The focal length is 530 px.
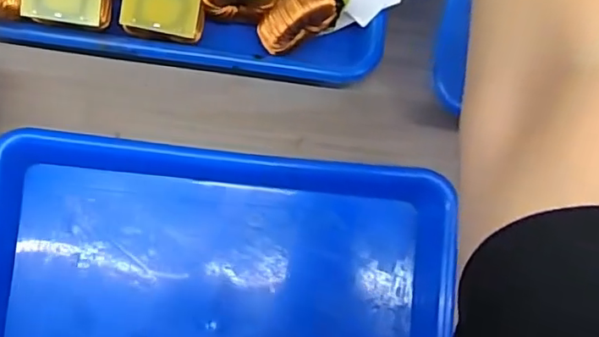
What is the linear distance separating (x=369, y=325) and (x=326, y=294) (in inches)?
1.47

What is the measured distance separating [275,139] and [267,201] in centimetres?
5.2

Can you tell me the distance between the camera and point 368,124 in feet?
1.355

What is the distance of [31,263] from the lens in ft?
1.151

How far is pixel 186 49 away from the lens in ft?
1.255

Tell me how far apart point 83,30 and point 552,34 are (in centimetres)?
28.6

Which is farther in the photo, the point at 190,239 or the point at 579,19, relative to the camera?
the point at 190,239

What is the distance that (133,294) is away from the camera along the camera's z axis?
36.5cm

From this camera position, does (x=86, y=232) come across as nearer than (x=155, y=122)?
Yes

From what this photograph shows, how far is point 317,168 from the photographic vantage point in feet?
1.312

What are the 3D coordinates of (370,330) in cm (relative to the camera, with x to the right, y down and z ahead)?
(5.0, 11.9, 38.8)

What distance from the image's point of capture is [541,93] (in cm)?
22.4

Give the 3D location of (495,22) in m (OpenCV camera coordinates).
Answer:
(0.079, -0.059, 0.247)

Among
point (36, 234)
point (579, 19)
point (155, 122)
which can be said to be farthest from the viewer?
point (155, 122)

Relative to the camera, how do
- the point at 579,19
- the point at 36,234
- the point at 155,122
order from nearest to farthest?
the point at 579,19
the point at 36,234
the point at 155,122

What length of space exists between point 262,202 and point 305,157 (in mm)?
48

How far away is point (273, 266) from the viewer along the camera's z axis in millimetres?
391

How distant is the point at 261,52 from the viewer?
40.0cm

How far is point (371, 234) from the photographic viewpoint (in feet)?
1.294

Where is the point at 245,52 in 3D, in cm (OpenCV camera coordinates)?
(-4.1, -8.3, 39.5)

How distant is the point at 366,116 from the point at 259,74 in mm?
87

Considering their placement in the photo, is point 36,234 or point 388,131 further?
point 388,131

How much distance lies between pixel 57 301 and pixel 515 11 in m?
0.322
